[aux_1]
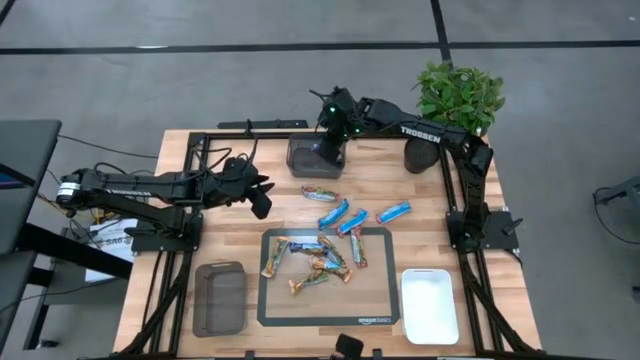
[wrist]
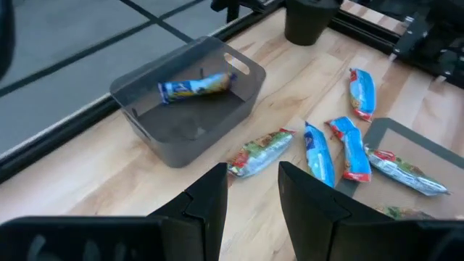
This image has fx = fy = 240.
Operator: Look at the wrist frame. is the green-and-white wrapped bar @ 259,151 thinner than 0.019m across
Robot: Nope
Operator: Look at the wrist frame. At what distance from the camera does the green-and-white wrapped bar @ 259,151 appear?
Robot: 0.348m
